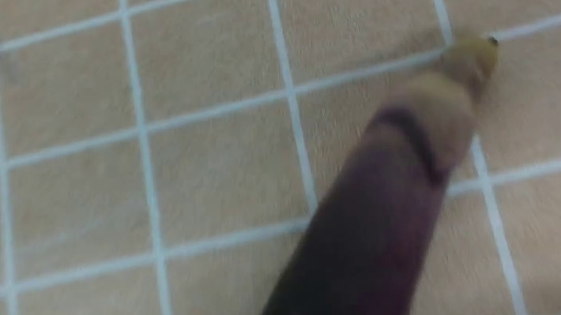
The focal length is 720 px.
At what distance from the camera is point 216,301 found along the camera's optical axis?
20.8 centimetres

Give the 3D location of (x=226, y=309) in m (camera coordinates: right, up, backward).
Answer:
(-0.016, -0.045, -0.207)

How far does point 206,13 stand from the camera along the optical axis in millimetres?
234

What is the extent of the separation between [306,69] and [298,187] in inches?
1.47

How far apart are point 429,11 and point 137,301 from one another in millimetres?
124

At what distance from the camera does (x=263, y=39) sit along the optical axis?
0.23 metres

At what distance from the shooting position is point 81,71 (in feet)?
0.77

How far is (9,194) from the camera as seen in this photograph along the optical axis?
22.9 cm

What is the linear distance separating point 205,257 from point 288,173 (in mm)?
35

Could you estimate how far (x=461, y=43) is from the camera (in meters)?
0.21

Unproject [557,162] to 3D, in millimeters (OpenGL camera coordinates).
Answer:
(77, -2, -203)

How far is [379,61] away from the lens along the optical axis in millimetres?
219

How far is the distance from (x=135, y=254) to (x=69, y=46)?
0.07 meters

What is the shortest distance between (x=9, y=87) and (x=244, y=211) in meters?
0.09

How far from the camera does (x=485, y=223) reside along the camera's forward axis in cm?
20.1

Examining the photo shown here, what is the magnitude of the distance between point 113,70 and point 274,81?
54 mm

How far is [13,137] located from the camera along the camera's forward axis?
0.768 feet

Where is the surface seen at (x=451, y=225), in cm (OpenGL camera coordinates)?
(4.8, -1.9, -20.2)
